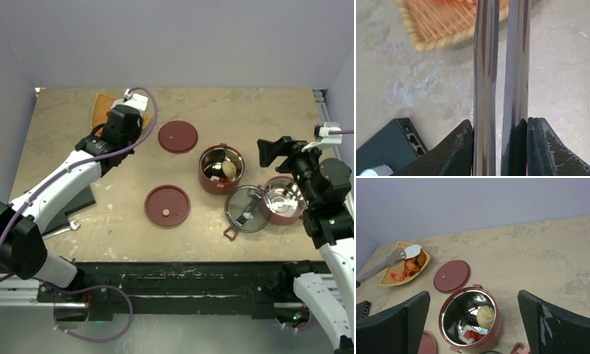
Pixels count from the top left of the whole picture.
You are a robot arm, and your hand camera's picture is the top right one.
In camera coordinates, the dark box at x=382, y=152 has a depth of 37.9cm.
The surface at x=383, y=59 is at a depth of 41.2cm.
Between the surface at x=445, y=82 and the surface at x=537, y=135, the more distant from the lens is the surface at x=445, y=82.
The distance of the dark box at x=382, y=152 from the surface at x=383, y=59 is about 10.3cm.
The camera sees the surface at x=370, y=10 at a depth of 42.2cm.
